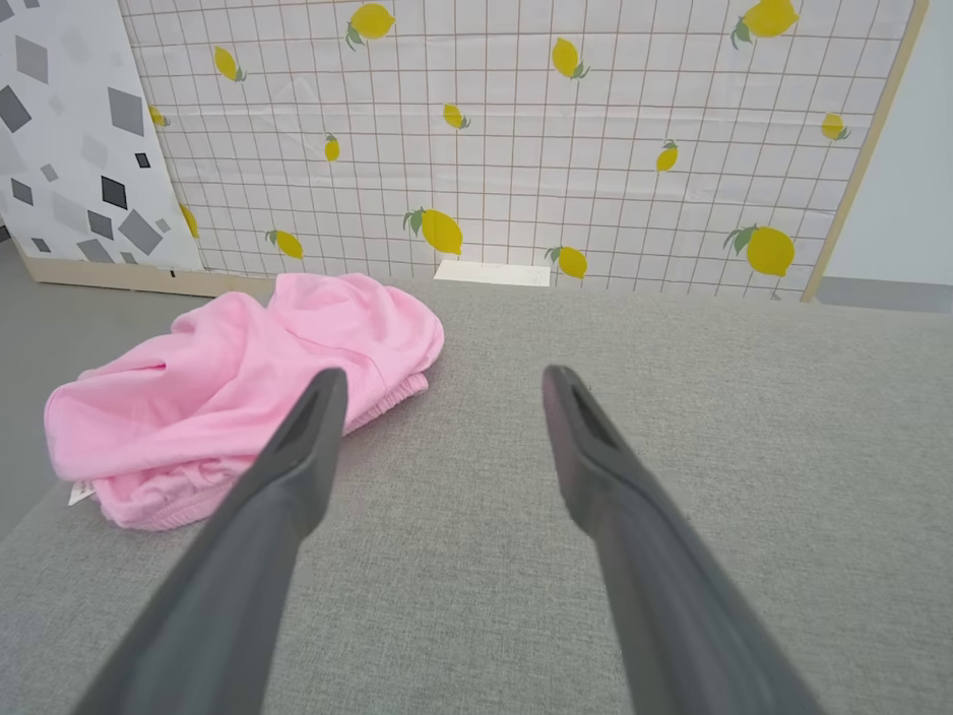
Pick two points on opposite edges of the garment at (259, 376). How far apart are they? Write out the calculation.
True size ≈ 23.7 cm
Endpoints: (84, 480), (404, 292)
Size in the image = √((404 − 84)² + (480 − 292)²) = 371 px
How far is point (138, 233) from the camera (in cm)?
111.0
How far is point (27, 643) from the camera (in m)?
0.226
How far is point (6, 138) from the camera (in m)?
1.034
